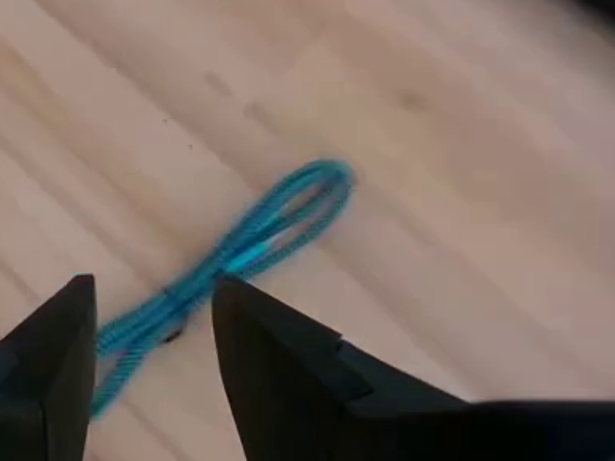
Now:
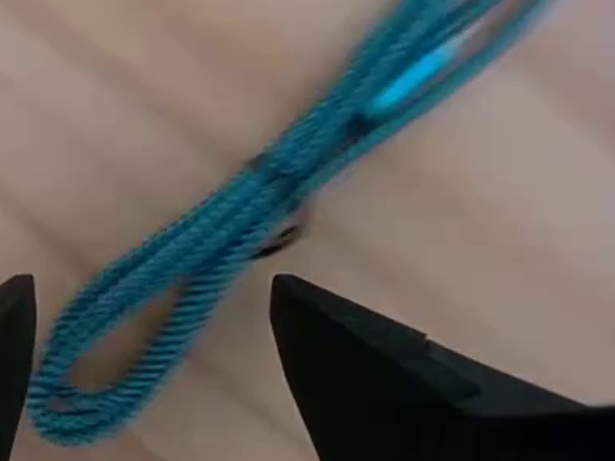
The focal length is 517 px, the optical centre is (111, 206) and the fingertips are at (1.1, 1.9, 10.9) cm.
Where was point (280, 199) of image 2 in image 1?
[174, 311]
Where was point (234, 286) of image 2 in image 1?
[148, 357]
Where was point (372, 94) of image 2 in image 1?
[228, 260]
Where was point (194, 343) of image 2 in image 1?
[124, 389]
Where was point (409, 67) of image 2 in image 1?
[249, 248]
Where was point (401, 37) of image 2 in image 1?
[246, 231]
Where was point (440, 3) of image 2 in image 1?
[272, 214]
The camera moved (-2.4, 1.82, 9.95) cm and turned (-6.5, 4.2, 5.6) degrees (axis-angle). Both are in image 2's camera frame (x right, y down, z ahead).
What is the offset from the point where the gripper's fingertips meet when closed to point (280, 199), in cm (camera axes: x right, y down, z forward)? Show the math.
Same point in image 1: (174, 311)
Lens distortion: small
With the camera's turn undone = (174, 311) rotated by (6.5, -4.2, -5.6) degrees = (142, 246)
Shift in x = 142 - 280 = -138 px
Pixels from centre = 142 - 111 = 31 px
Depth = (focal length · move right - pixels from centre · move ahead) / shift = (517 · (-2.4) - 31 · 9.95) / (-138) = (-1240.8 - 308.45) / (-138) = -1549.25 / (-138) = 11.2 cm
Right of the camera = (x - centre x) · depth / focal length = (280 - 111) · 11.2 / 517 = 3.7 cm
Down from the camera = (y - centre y) · depth / focal length = (199 - 206) · 11.2 / 517 = -0.2 cm
Offset = (right, down, depth) - fingertips = (3.7, -0.2, 11.2) - (1.1, 1.9, 10.9) = (2.6, -2.1, 0.3) cm
Would closing now pinch that exact spot? maybe
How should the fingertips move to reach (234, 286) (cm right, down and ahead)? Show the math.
Same point in image 1: (148, 357)
Lens distortion: small
With the camera's turn undone = (148, 357) rotated by (6.5, -4.2, -5.6) degrees = (121, 292)
Shift in x = 121 - 234 = -113 px
Pixels from centre = 121 - 111 = 10 px
Depth = (focal length · move right - pixels from centre · move ahead) / shift = (517 · (-2.4) - 10 · 9.95) / (-113) = (-1240.8 - 99.5) / (-113) = -1340.3 / (-113) = 11.9 cm
Right of the camera = (x - centre x) · depth / focal length = (234 - 111) · 11.9 / 517 = 2.8 cm
Down from the camera = (y - centre y) · depth / focal length = (286 - 206) · 11.9 / 517 = 1.8 cm
Offset = (right, down, depth) - fingertips = (2.8, 1.8, 11.9) - (1.1, 1.9, 10.9) = (1.7, -0.1, 1.0) cm
Would closing now pinch that exact spot? maybe
